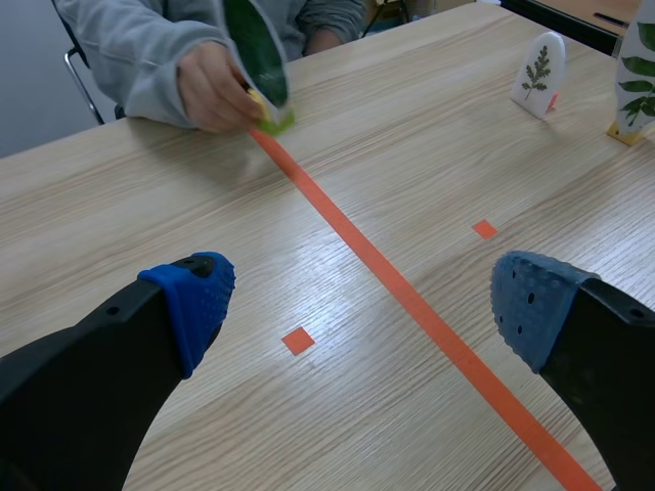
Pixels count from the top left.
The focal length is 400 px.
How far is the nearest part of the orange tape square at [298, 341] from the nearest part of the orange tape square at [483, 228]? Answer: 199 millimetres
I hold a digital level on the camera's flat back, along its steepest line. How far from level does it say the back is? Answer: 38 degrees
